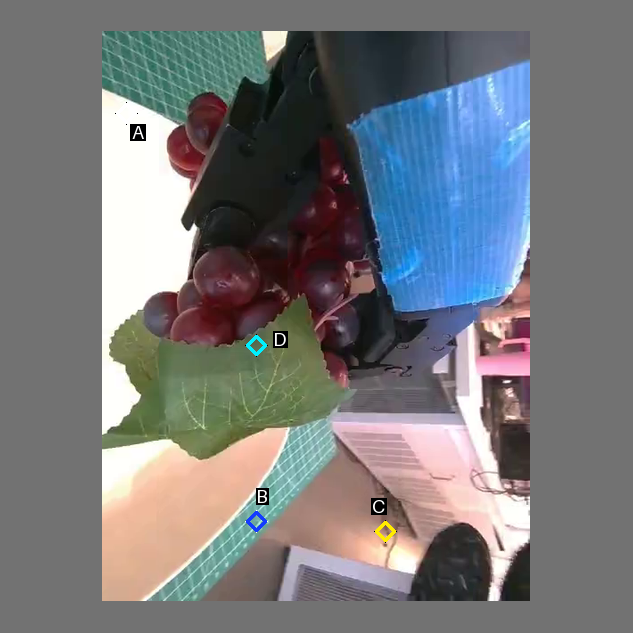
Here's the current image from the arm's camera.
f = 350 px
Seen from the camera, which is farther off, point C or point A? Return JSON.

{"value": "point C"}

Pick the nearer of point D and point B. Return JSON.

{"value": "point D"}

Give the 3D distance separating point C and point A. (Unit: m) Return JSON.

{"value_m": 3.03}

